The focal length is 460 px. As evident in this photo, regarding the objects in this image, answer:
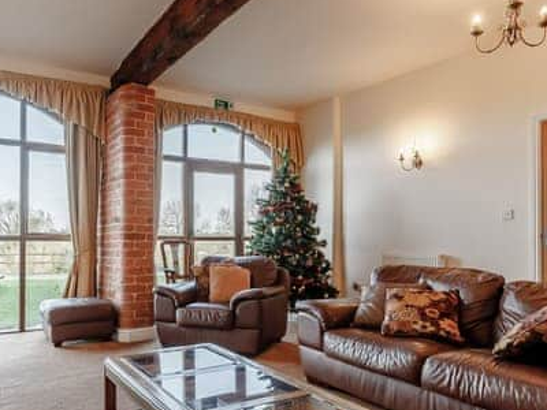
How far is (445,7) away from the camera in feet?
13.0

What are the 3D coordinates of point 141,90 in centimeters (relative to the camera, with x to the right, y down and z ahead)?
(-137, -117, 464)

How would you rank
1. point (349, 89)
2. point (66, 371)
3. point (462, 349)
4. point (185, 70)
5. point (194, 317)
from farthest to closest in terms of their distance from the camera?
point (349, 89)
point (185, 70)
point (194, 317)
point (66, 371)
point (462, 349)

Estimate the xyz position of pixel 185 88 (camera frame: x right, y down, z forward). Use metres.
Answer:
(-1.11, -1.44, 5.67)

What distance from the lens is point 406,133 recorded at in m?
5.50

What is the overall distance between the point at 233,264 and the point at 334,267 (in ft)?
6.73

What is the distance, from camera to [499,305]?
9.48 ft

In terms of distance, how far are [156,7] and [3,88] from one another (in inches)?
79.1

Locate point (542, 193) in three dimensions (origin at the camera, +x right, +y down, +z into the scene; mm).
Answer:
(2350, -88, 4373)

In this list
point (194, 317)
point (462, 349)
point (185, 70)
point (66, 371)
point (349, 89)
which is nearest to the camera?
point (462, 349)

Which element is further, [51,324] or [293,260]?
[293,260]

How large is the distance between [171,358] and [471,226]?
11.6 ft

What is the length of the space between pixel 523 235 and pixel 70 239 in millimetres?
4542

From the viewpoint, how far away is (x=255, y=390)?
1966mm

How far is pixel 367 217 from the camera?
588cm

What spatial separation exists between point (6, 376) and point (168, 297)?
145 centimetres

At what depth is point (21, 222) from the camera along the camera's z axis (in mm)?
4615

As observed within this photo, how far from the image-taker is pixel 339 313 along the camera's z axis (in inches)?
125

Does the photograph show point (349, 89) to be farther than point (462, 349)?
Yes

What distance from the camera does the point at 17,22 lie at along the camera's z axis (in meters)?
3.74

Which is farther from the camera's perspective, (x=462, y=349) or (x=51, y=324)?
(x=51, y=324)

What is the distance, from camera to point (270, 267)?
14.9 feet

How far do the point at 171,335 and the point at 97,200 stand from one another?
1.90 m
